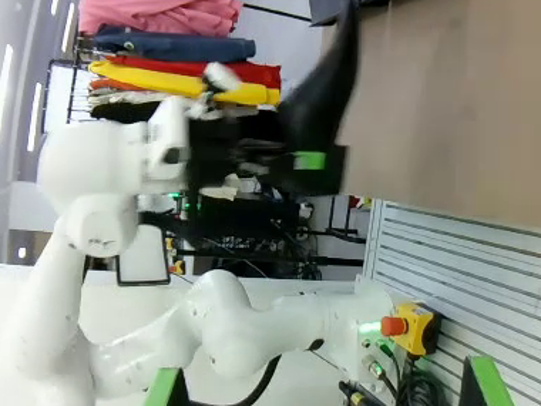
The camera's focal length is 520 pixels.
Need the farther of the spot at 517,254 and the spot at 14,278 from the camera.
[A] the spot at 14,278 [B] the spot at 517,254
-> [A]
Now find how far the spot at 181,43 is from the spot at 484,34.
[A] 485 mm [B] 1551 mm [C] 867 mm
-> [B]
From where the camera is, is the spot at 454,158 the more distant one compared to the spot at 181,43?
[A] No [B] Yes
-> [A]
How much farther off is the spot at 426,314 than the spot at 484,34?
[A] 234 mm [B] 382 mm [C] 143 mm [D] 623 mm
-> [A]
